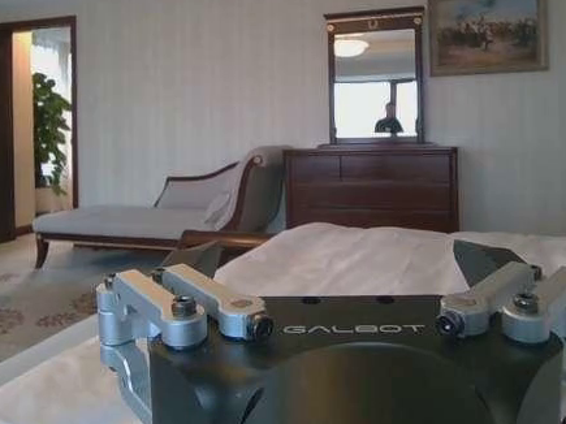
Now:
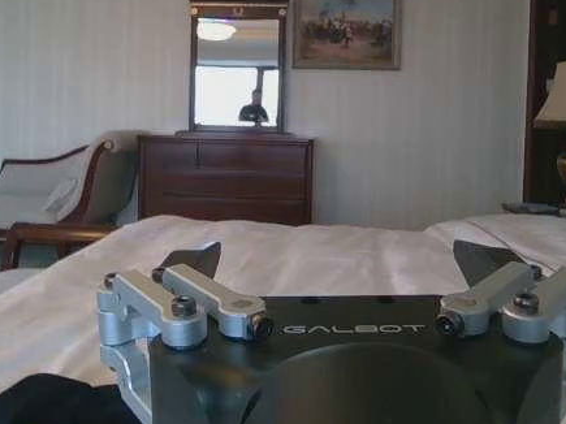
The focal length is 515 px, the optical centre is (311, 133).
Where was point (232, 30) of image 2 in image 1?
[365, 45]
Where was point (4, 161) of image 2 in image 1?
[168, 179]
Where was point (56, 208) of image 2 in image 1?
[214, 220]
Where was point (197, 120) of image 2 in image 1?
[337, 133]
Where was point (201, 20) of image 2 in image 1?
[337, 36]
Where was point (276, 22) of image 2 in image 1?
[412, 32]
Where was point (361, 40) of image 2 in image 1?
[502, 42]
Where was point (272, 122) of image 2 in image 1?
[411, 132]
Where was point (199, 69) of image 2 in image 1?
[338, 85]
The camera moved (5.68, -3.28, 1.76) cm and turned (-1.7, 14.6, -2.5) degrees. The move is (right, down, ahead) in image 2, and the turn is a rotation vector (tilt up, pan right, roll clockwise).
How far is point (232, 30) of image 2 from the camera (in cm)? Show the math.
Match in image 1: (365, 45)
Lens distortion: small
With the camera's turn undone = (365, 45) rotated by (1.7, -14.6, 2.5) degrees = (237, 28)
Disparity in x = 237 − 232 = 5 px, too small to triangulate
Depth by eye ≈ 370.6 cm
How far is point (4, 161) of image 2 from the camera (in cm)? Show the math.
Match in image 1: (168, 179)
Lens distortion: small
With the camera's turn undone = (168, 179) rotated by (1.7, -14.6, 2.5) degrees = (11, 158)
Disparity in x = 11 − 4 = 7 px, too small to triangulate
Depth by eye ≈ 373.3 cm
